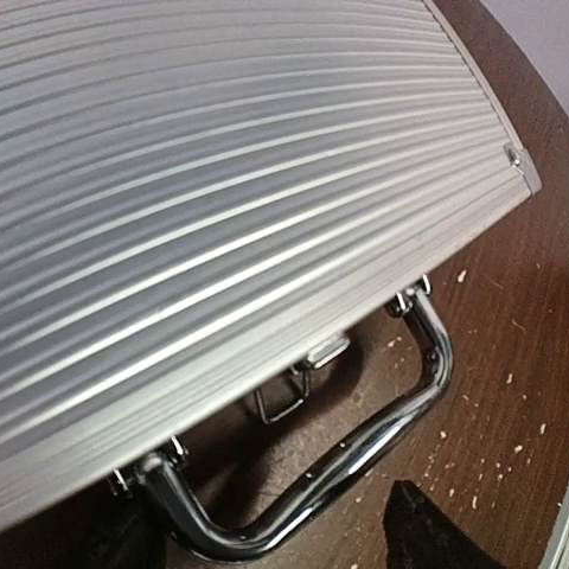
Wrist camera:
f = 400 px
[request] Am I to the right of the chrome handle located at (360, 449), meaning I should slide left? (yes/no)
[reply] No.
